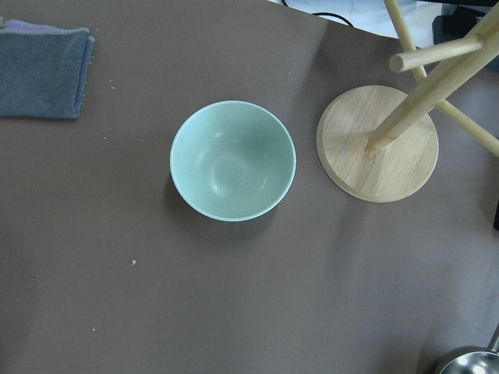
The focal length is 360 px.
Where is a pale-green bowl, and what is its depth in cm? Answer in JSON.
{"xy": [232, 156], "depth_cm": 43.1}
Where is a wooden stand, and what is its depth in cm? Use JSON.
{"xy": [378, 143], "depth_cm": 42.3}
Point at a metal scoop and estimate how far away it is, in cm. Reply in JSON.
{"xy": [480, 361], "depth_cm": 37.0}
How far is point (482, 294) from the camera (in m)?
0.416
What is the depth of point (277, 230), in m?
0.427
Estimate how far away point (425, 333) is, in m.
0.405
